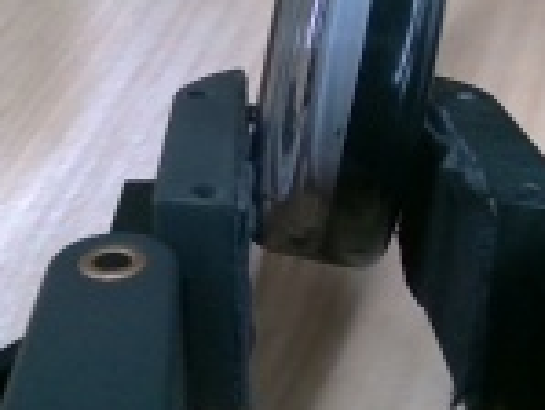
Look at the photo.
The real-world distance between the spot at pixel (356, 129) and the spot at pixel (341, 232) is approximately one centimetre.
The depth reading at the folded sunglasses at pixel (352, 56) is eight centimetres.
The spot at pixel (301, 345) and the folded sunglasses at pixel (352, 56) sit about five centimetres from each other.
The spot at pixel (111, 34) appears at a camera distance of fourteen centimetres.
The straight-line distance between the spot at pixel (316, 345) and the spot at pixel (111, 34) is six centimetres.
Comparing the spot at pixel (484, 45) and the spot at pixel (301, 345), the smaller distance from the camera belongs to the spot at pixel (301, 345).
